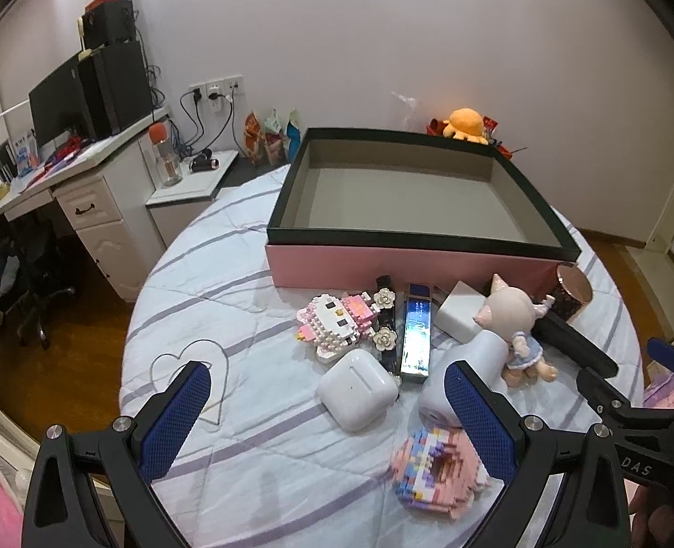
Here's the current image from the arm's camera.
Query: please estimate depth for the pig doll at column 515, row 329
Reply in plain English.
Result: The pig doll at column 515, row 329 appears at a camera distance of 15.8 centimeters.
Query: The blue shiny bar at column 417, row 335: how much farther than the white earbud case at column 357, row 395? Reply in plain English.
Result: From the viewpoint, the blue shiny bar at column 417, row 335 is farther than the white earbud case at column 357, row 395 by approximately 3.9 centimeters.
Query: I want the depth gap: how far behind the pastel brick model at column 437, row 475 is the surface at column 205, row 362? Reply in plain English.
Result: With the pastel brick model at column 437, row 475 set to zero depth, the surface at column 205, row 362 sits at 6.5 centimeters.
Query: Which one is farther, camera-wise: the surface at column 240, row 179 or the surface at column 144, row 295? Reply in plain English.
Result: Between the surface at column 144, row 295 and the surface at column 240, row 179, the one that lies farther from the camera is the surface at column 240, row 179.
